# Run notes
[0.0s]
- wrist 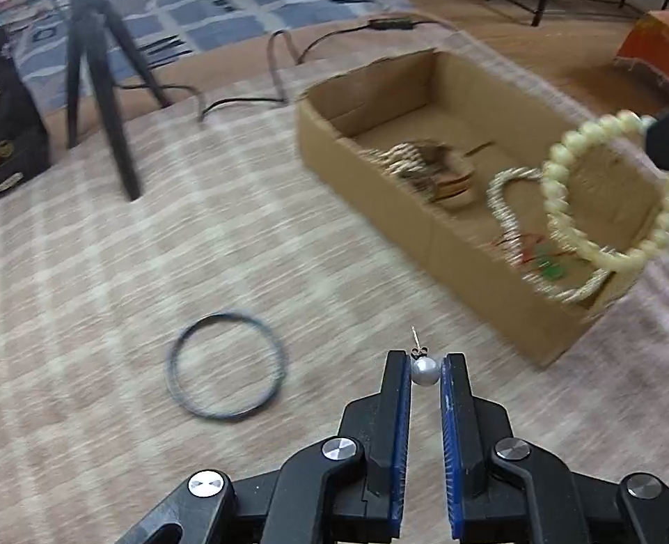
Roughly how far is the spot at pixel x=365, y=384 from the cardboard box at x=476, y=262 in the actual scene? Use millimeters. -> 92 millimetres
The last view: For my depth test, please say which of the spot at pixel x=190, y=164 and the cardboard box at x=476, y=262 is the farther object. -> The spot at pixel x=190, y=164
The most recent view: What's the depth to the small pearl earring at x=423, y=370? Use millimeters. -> 114 millimetres
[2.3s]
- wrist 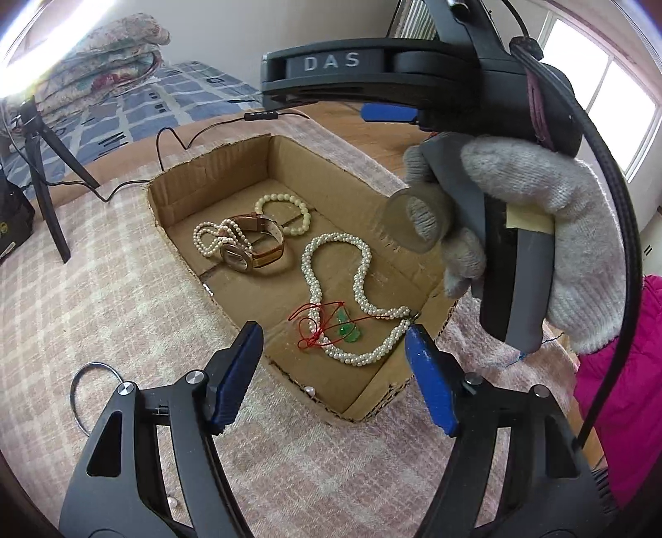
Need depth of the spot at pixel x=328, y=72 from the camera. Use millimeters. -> 65 millimetres
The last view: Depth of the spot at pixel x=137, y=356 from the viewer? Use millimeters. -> 150 millimetres
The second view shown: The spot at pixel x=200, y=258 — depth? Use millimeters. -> 213 millimetres
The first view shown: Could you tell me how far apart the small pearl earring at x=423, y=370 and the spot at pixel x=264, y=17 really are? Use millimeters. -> 655 millimetres
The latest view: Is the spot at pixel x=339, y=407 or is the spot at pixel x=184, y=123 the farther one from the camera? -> The spot at pixel x=184, y=123
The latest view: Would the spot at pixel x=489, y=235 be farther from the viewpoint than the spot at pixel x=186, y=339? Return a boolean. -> False
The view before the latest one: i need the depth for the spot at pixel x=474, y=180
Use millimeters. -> 335 millimetres
